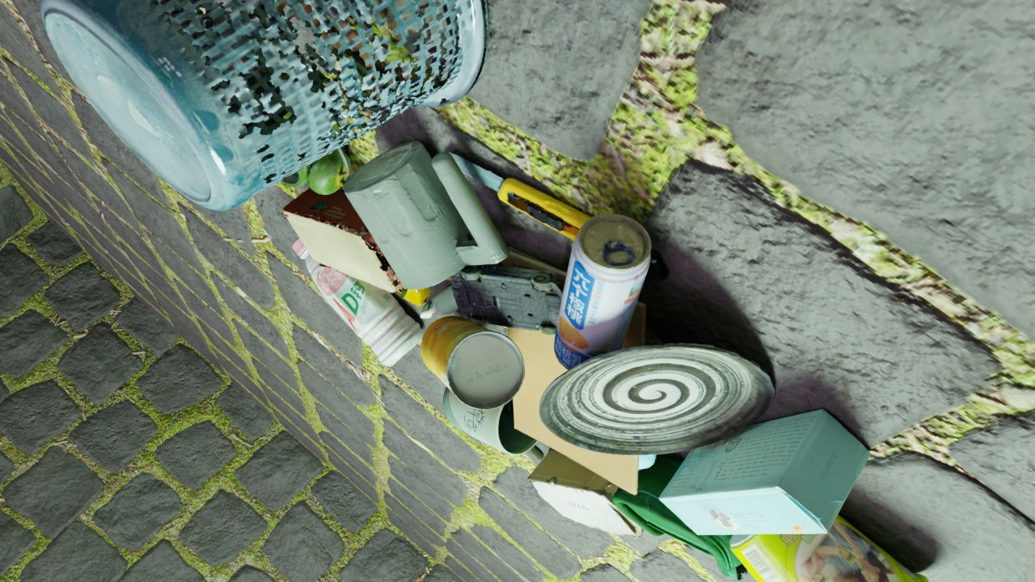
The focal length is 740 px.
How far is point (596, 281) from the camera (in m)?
0.513
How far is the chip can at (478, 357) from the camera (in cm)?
73.6
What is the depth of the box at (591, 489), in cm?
87.8
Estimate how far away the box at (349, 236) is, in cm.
79.4
